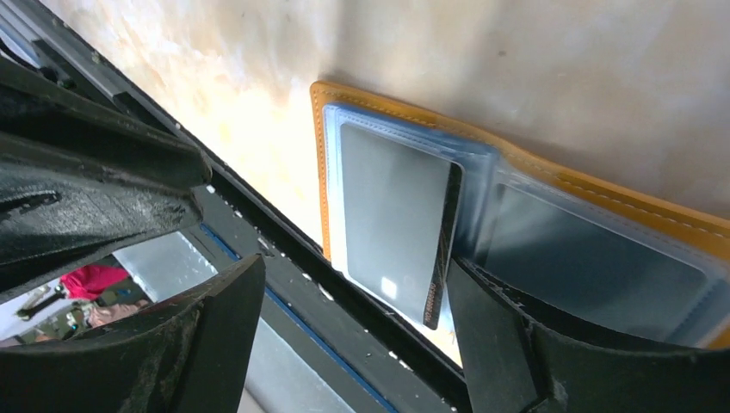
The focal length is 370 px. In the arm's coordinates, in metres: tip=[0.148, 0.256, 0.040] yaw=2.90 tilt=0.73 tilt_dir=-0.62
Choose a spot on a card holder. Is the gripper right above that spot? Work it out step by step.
Card holder: pixel (640, 231)
Where the gripper would land: (384, 236)
Error right in the image ≈ 0.080 m
Error up in the image ≈ 0.042 m
Image right, in the arm's axes = (cos(yaw), sin(yaw)) = (cos(2.90), sin(2.90)) = (-0.971, 0.239)
Image up, in the arm's axes = (-sin(yaw), cos(yaw)) = (-0.239, -0.971)
Move = error right · image right + error up · image up = 0.080 · (-0.971, 0.239) + 0.042 · (-0.239, -0.971) = (-0.088, -0.022) m
Goal = tip + move = (0.148, 0.256) + (-0.088, -0.022) = (0.060, 0.234) m
Length of the move = √((-0.088)² + (-0.022)²) = 0.091 m
Lined up (within 0.02 m)? 0.091 ≥ 0.02, so no
